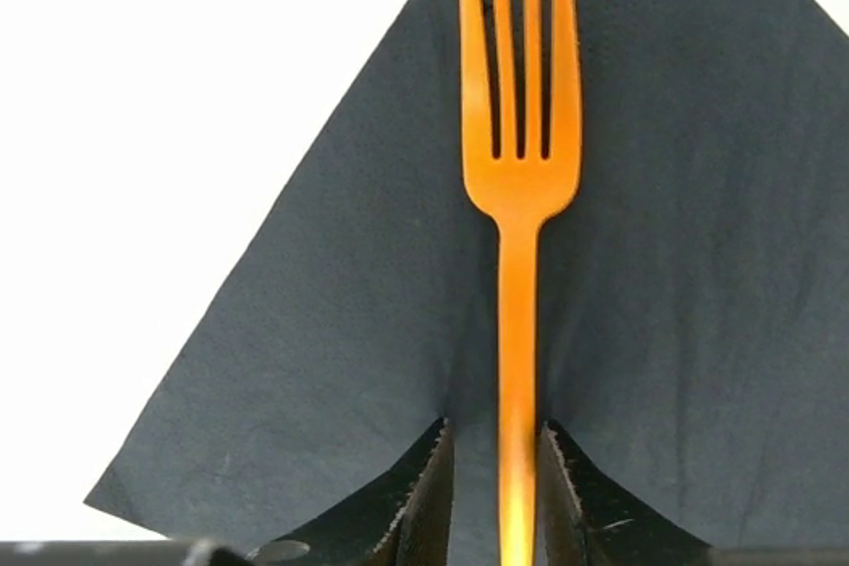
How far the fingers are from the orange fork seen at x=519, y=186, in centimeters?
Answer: 5.7 centimeters
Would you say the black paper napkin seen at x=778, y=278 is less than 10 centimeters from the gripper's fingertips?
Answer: yes
